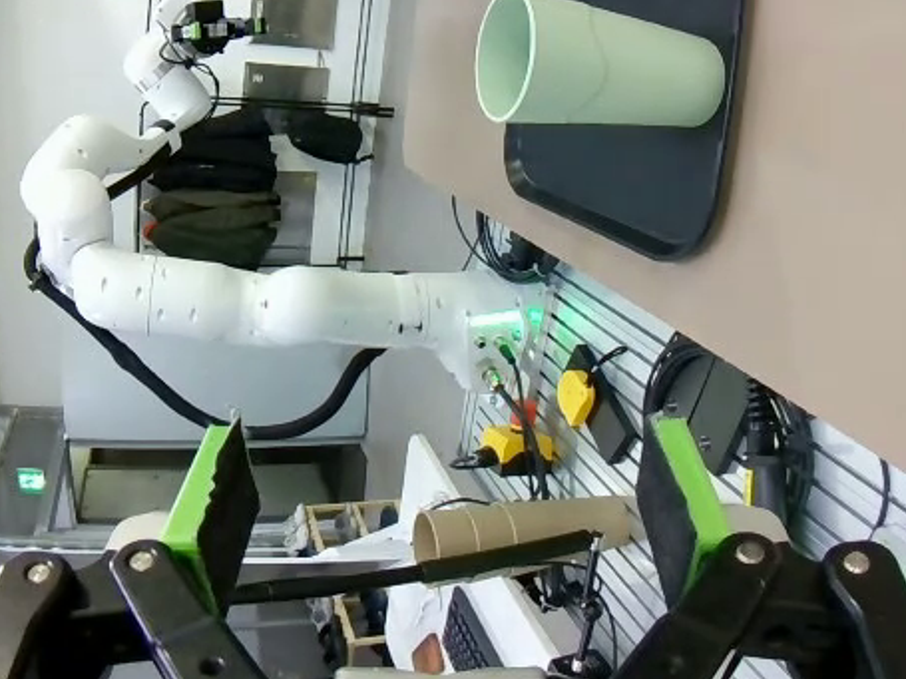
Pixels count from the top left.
Judging by the image, how wide do you think the cup @ (558,62) is (centimetres)? Answer: approx. 7.2 cm
